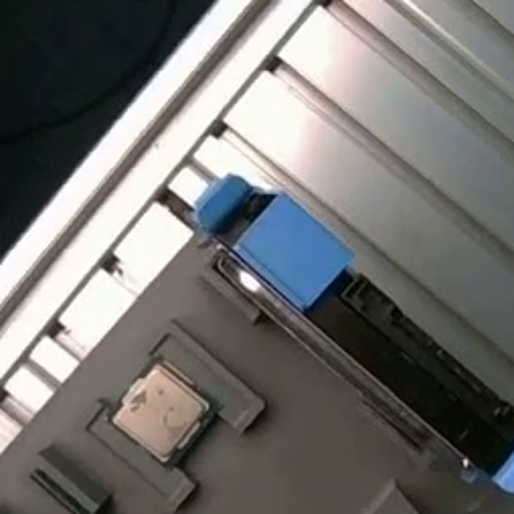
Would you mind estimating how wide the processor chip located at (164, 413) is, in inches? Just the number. 1.4
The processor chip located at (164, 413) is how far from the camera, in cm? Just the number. 35.1
